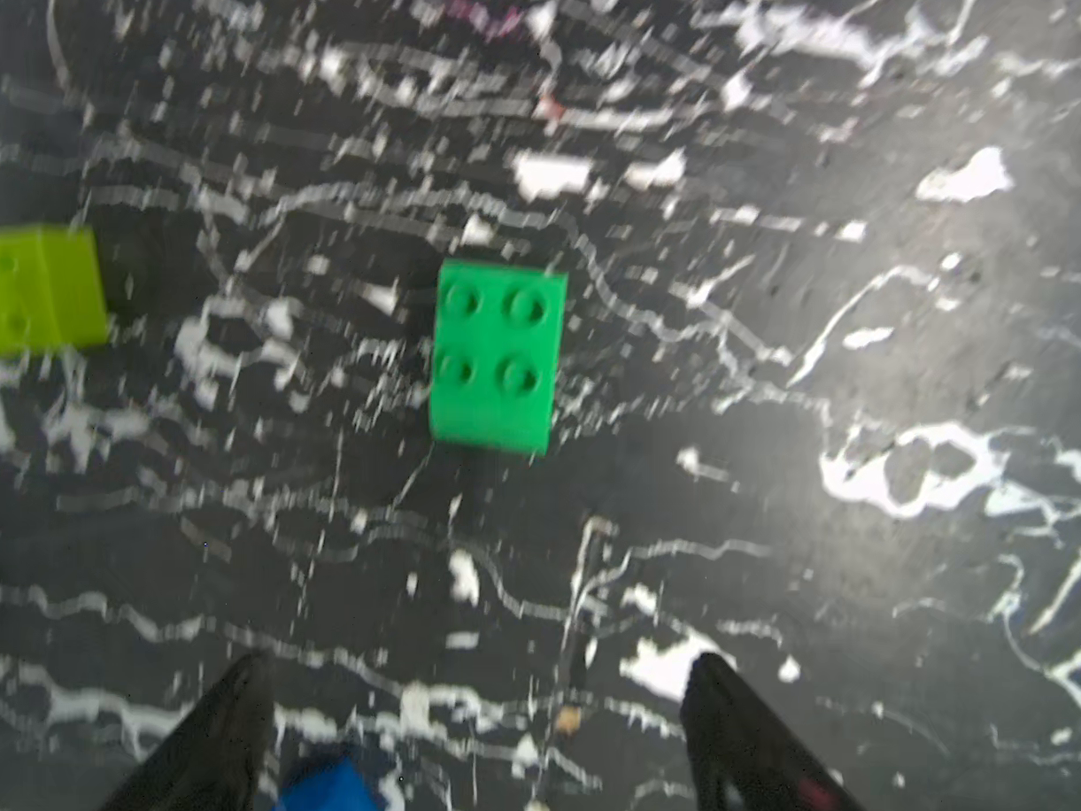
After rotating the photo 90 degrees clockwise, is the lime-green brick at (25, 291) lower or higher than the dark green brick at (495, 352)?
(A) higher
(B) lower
(A)
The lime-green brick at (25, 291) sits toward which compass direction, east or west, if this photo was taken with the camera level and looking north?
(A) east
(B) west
(B)
